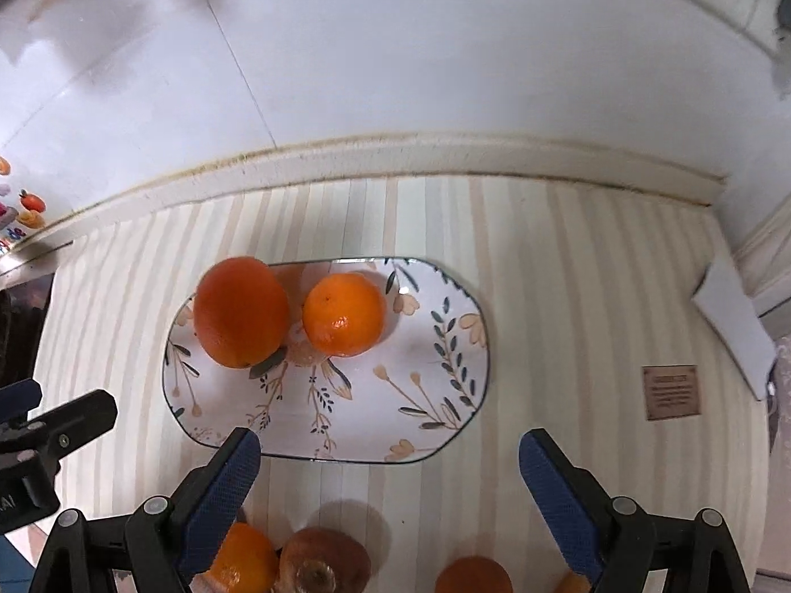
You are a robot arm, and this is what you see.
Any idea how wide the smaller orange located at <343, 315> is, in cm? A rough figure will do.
6cm
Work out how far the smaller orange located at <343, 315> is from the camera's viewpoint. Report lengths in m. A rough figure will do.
0.24m
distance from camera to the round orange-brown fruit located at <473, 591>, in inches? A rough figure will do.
7in
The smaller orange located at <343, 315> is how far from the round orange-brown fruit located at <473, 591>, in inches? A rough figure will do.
8in
